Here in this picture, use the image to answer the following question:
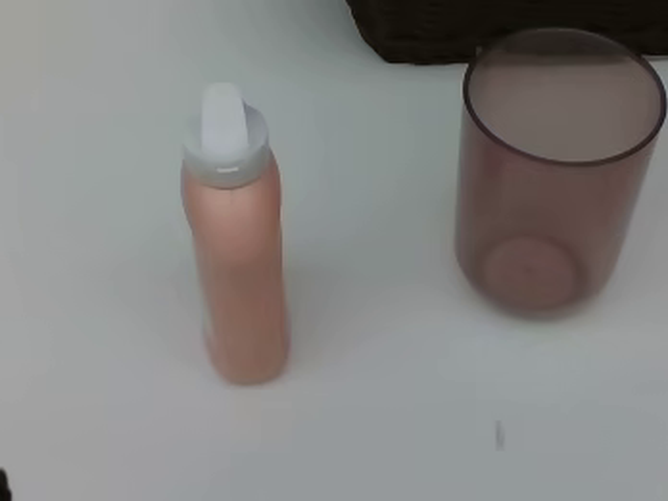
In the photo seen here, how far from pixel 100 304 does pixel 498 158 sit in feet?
0.57

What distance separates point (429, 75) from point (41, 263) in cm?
19.8

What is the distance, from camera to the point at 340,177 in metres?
0.51

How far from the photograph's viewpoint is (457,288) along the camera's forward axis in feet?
1.54

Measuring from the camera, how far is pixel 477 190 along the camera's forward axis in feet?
1.36

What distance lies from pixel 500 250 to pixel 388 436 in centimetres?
7.9

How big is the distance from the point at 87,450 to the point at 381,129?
195 millimetres

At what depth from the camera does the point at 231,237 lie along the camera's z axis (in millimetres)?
381

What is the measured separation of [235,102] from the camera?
374mm

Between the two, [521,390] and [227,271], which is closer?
[227,271]

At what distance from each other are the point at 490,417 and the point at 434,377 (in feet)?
0.09

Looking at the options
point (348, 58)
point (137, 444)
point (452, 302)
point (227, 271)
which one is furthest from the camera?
point (348, 58)

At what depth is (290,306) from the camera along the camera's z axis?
46.7cm

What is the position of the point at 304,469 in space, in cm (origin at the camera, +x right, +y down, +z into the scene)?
(-1.1, 7.8, 42.2)

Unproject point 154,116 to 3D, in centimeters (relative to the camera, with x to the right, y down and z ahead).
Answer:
(-8.2, -6.2, 53.3)

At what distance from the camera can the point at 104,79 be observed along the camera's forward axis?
1.801ft

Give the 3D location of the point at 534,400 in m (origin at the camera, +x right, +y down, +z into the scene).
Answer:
(0.075, 0.056, 0.438)

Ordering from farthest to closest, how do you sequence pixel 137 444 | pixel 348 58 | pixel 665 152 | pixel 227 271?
1. pixel 348 58
2. pixel 665 152
3. pixel 137 444
4. pixel 227 271

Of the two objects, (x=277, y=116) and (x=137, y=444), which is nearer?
(x=137, y=444)

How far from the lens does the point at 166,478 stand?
420mm

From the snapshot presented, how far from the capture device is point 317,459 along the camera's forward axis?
0.42 m

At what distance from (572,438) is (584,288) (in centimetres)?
5.7

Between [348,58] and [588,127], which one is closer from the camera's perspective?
[588,127]
